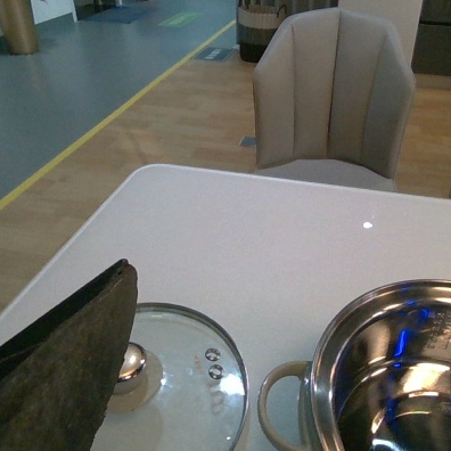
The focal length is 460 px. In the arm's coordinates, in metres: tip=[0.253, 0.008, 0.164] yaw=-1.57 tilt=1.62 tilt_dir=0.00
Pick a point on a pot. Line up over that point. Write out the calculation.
Pot: pixel (333, 350)
Going straight down, the gripper lands: below the image
Offset right in the image ≈ 0.038 m
Offset up in the image ≈ 0.171 m
Image right, in the arm's axes = (cos(yaw), sin(yaw)) = (cos(-1.57), sin(-1.57)) = (0.001, -1.000)
Image up, in the arm's axes = (-sin(yaw), cos(yaw)) = (1.000, 0.001)
Move = offset right · image right + offset up · image up = 0.038 · (0.001, -1.000) + 0.171 · (1.000, 0.001) = (0.171, -0.038) m
Goal = tip + move = (0.253, 0.008) + (0.171, -0.038) = (0.424, -0.030) m
Distance to move = √(0.171² + (-0.038)²) = 0.175 m
Lined up already (within 0.02 m)? 0.175 ≥ 0.02, so no
